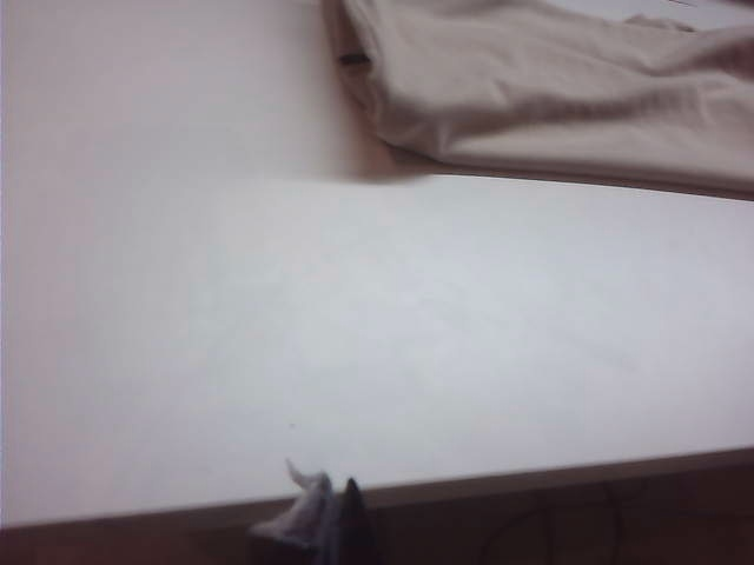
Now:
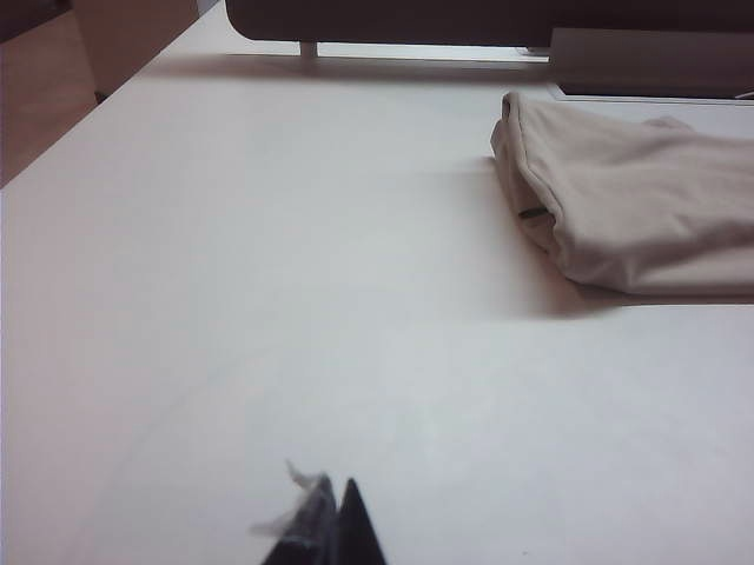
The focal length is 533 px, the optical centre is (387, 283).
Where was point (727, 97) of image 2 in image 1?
out of view
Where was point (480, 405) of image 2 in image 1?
[268, 272]
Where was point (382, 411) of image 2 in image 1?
[148, 277]
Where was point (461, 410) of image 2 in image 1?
[246, 277]
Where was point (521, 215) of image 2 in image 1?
[342, 61]
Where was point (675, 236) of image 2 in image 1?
[491, 103]
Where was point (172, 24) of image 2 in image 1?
out of view
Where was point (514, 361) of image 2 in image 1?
[312, 226]
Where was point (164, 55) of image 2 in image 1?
out of view
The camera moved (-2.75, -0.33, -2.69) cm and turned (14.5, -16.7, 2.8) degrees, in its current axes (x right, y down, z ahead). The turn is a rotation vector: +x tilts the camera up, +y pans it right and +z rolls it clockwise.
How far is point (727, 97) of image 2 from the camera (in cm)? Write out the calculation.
In image 1: out of view, so can't triangulate
Depth: about 63.1 cm
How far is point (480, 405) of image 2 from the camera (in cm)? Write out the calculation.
In image 1: (268, 272)
Lens distortion: small
Corrected for the turn = (268, 272) rotated by (-14.5, 16.7, -2.8) degrees = (428, 411)
Parallax in x = 428 - 480 = -52 px
Pixels from centre = 428 - 387 = 41 px
Depth = (focal length * move right - pixels from centre * move ahead) / parallax = (533 * (-2.75) - 41 * (-2.69)) / (-52) = (-1465.75 - (-110.29)) / (-52) = -1355.46 / (-52) = 26.1 cm
